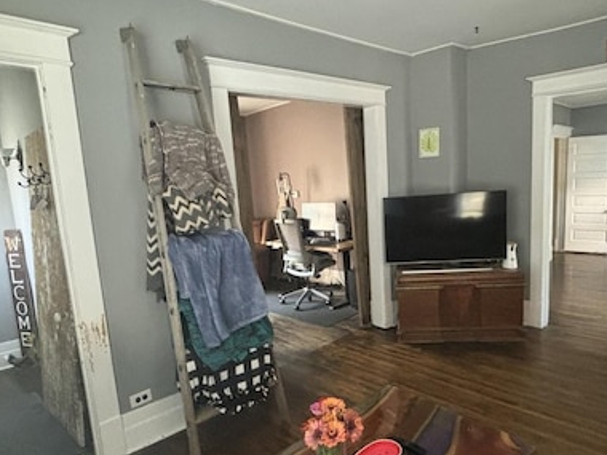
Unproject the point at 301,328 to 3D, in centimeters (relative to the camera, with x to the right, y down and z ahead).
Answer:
(0, 97, 412)

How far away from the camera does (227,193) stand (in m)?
2.44

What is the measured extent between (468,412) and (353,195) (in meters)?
2.15

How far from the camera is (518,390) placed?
8.44ft

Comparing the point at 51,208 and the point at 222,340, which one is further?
the point at 51,208

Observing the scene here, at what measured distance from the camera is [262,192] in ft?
21.8

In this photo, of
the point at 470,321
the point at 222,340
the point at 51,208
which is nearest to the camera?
the point at 222,340

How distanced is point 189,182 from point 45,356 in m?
1.70

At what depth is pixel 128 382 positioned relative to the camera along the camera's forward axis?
2381 millimetres

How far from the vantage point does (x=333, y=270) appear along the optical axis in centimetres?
556

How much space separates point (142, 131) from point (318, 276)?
3.46 meters

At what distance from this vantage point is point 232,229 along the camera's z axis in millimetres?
2497

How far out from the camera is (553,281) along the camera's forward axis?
5.09m

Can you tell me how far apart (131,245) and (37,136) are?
0.99 meters

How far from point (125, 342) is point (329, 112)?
372 centimetres

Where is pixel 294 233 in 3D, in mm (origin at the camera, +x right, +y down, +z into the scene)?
(-66, 82, 4656)

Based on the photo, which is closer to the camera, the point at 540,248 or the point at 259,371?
the point at 259,371

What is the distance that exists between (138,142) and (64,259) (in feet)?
2.24

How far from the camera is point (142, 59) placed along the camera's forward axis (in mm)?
2390

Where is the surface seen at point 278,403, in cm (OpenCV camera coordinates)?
(-14, 107, 259)

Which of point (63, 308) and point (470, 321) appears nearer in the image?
point (63, 308)

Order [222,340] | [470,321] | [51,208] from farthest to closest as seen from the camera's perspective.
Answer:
1. [470,321]
2. [51,208]
3. [222,340]

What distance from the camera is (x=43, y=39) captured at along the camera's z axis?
2.09 metres
